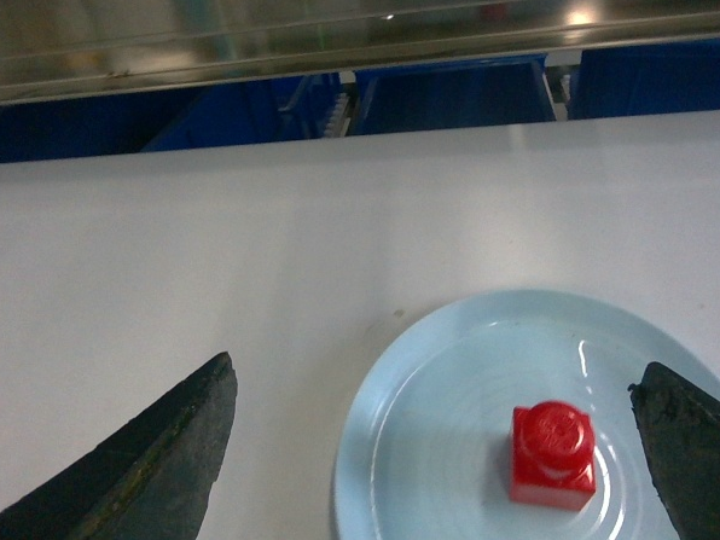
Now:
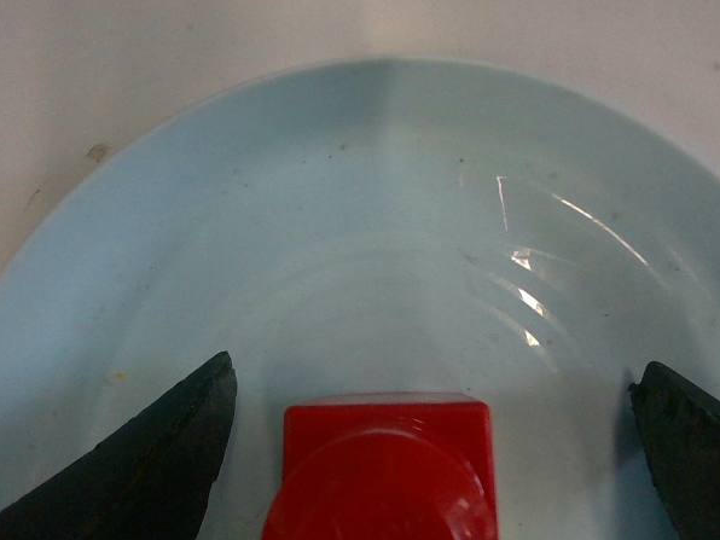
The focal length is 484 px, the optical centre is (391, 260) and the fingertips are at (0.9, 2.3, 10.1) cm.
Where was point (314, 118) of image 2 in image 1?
[506, 310]
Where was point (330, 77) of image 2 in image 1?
[517, 294]
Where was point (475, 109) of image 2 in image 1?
[581, 313]
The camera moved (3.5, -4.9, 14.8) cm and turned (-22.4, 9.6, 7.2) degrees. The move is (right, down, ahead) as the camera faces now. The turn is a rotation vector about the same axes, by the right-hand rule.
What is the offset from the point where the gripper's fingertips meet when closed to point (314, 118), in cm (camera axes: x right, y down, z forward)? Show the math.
Same point in image 1: (506, 310)
Lens distortion: small
Corrected for the turn = (506, 310) rotated by (22.4, -9.6, -7.2) degrees = (418, 108)
Parallax in x = 418 - 314 = 104 px
Pixels from centre = 418 - 391 = 27 px
Depth = (focal length * move right - pixels from centre * move ahead) / parallax = (484 * 3.5 - 27 * 14.8) / 104 = (1694 - 399.6) / 104 = 1294.4 / 104 = 12.4 cm
Right of the camera = (x - centre x) * depth / focal length = (314 - 391) * 12.4 / 484 = -2.0 cm
Down from the camera = (y - centre y) * depth / focal length = (118 - 260) * 12.4 / 484 = -3.6 cm
From the fingertips = (right, down, depth) - fingertips = (-2.0, -3.6, 12.4) - (0.9, 2.3, 10.1) = (-2.9, -5.9, 2.3) cm
Would closing now pinch that exact spot? no
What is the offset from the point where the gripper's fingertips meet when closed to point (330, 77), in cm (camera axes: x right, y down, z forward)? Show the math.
Same point in image 1: (517, 294)
Lens distortion: small
Corrected for the turn = (517, 294) rotated by (22.4, -9.6, -7.2) degrees = (428, 89)
Parallax in x = 428 - 330 = 98 px
Pixels from centre = 428 - 391 = 37 px
Depth = (focal length * move right - pixels from centre * move ahead) / parallax = (484 * 3.5 - 37 * 14.8) / 98 = (1694 - 547.6) / 98 = 1146.4 / 98 = 11.7 cm
Right of the camera = (x - centre x) * depth / focal length = (330 - 391) * 11.7 / 484 = -1.5 cm
Down from the camera = (y - centre y) * depth / focal length = (77 - 260) * 11.7 / 484 = -4.4 cm
From the fingertips = (right, down, depth) - fingertips = (-1.5, -4.4, 11.7) - (0.9, 2.3, 10.1) = (-2.4, -6.7, 1.6) cm
Would closing now pinch that exact spot? no
